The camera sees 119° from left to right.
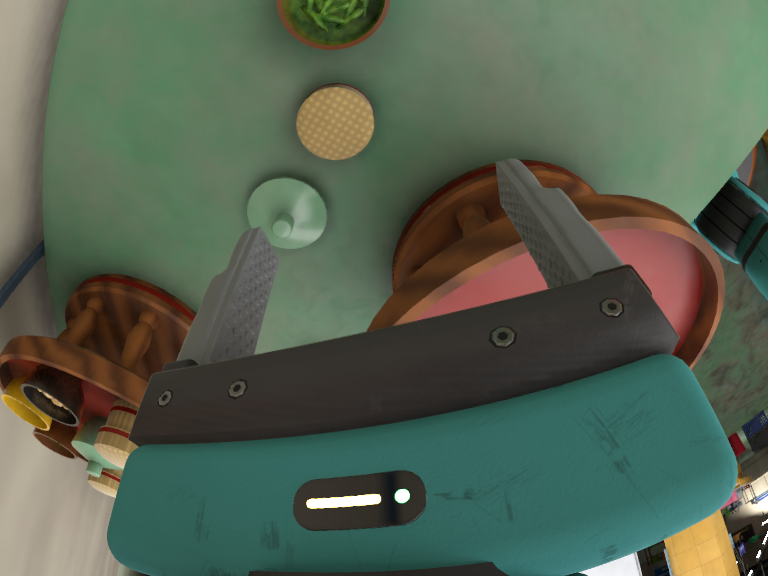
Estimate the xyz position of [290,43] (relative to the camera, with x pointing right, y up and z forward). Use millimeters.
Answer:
(-76, 199, 250)

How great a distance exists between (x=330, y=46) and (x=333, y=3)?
3.9cm

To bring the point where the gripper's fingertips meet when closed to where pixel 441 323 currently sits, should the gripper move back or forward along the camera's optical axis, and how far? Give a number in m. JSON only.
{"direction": "back", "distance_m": 0.084}

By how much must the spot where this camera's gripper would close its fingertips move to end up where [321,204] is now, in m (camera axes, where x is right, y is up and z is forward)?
(-0.057, 0.048, 0.192)

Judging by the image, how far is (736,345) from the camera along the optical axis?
6.365 ft

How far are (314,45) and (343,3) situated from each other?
0.040 metres

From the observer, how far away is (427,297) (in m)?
0.205

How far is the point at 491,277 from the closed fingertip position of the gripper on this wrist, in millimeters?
108

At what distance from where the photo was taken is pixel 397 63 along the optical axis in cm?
26.7

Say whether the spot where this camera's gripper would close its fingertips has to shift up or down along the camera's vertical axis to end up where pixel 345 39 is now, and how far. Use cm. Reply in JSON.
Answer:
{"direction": "up", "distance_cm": 15.4}

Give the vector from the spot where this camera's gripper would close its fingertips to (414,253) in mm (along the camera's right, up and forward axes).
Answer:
(31, 3, 210)

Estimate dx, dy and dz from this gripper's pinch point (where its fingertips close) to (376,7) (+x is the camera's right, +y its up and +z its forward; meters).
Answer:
(-0.004, 0.173, 0.067)

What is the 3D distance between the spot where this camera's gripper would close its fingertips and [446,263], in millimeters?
70

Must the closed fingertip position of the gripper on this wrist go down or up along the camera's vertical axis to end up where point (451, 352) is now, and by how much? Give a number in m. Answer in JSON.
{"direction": "down", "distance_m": 0.042}

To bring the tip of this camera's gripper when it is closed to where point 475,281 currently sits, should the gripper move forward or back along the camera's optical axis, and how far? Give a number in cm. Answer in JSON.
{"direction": "forward", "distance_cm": 8.0}

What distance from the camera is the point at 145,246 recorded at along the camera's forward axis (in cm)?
37.1

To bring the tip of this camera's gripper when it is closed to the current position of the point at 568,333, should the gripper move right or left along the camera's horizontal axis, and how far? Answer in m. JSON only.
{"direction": "right", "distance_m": 0.032}

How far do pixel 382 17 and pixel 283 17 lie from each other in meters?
0.069

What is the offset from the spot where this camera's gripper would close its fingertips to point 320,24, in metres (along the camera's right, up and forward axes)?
(-0.044, 0.159, 0.069)

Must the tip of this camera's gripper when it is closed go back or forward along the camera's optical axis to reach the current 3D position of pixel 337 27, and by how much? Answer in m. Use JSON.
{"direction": "forward", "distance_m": 0.075}
